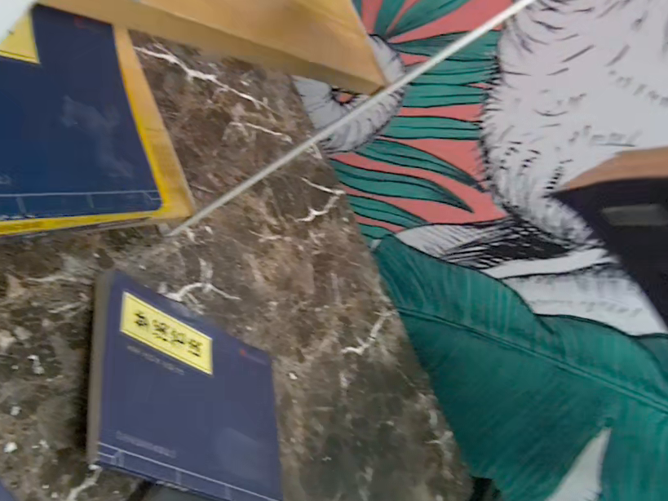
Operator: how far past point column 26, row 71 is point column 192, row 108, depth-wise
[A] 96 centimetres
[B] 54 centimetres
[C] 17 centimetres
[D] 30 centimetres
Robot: [D]
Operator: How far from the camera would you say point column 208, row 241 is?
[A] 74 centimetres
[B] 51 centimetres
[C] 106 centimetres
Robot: [B]
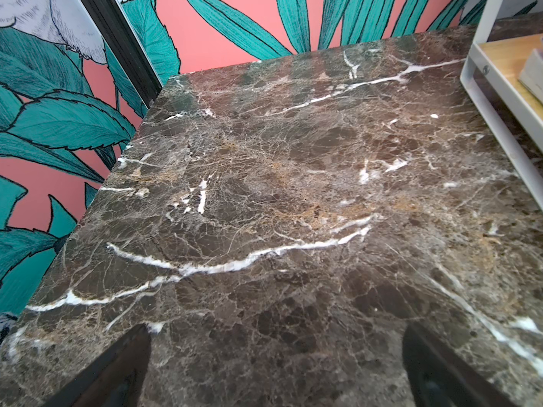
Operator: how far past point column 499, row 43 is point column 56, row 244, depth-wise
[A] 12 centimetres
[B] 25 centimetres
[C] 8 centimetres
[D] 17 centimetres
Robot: [C]
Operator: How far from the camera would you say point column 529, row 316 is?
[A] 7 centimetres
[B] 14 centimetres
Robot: [B]
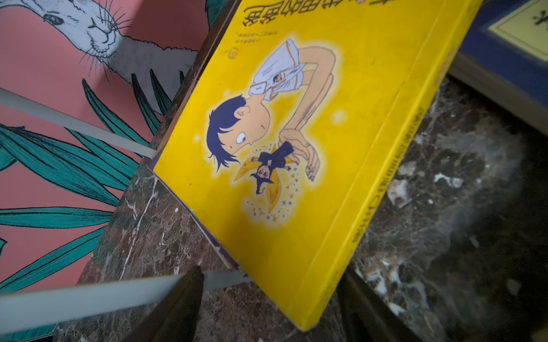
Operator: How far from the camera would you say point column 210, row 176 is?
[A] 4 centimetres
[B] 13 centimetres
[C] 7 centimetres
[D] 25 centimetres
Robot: [B]
